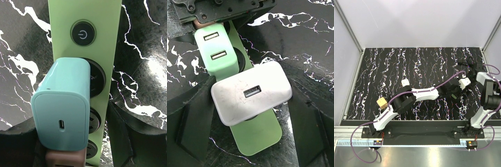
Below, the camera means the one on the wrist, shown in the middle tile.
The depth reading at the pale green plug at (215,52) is 14.1 cm.
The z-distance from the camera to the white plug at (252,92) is 12.6 cm.
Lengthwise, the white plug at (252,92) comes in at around 5.5 cm.
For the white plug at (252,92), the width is 3.2 cm.
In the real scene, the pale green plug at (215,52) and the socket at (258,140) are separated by 11.4 cm, point to point.
